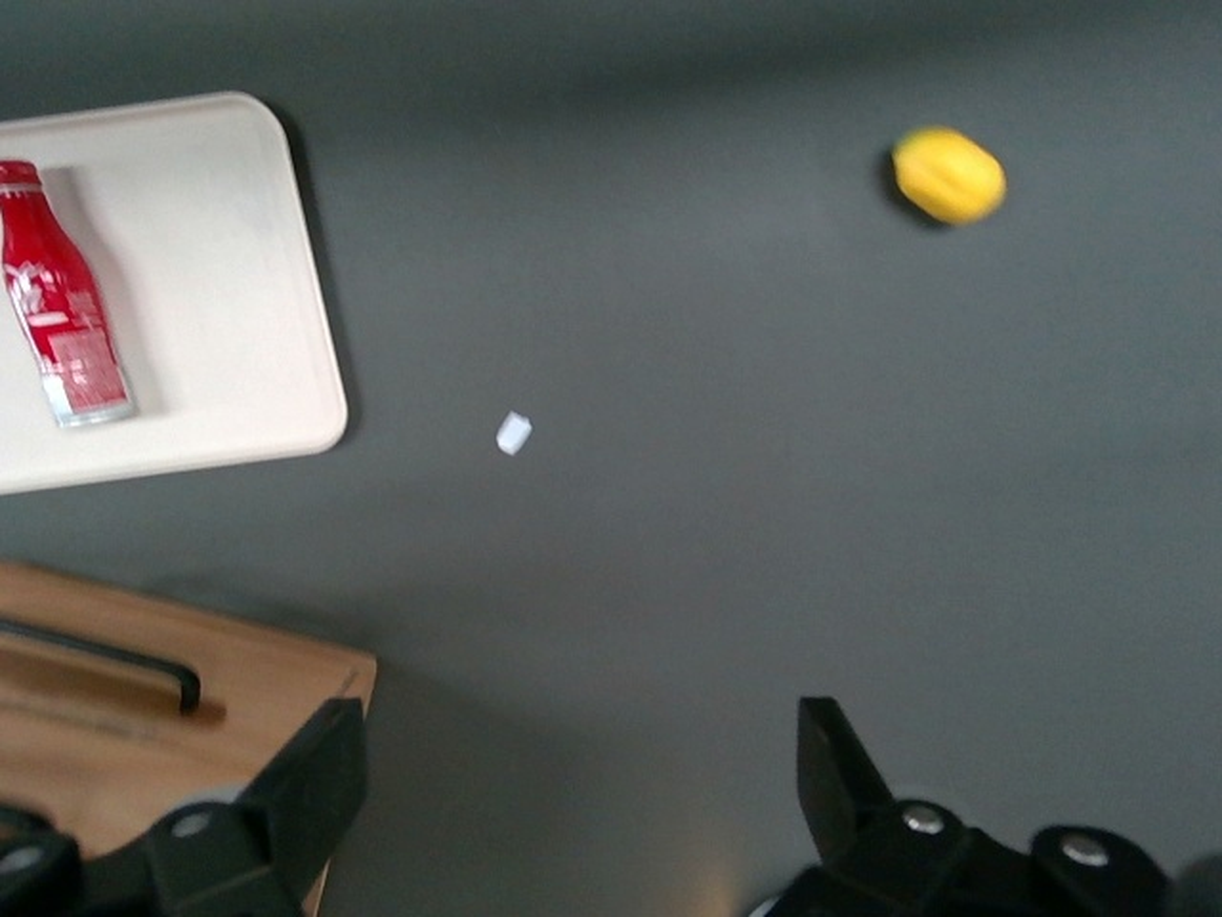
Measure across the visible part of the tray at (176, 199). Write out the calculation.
True span ≈ 27.7 cm
Edges: (129, 107), (176, 470)
Span in the image = √((176 − 129)² + (470 − 107)²) = 366 px
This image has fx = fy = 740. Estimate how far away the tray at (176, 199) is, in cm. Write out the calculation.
Distance from the camera = focal length × true span / span in the image = 740 × 27.7 / 366 = 56.0 cm
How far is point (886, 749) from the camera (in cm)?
68.8
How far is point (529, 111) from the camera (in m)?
0.543
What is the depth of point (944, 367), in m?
0.598
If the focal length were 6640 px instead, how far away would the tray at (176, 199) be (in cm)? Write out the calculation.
Distance from the camera = focal length × true span / span in the image = 6640 × 27.7 / 366 = 502.5 cm
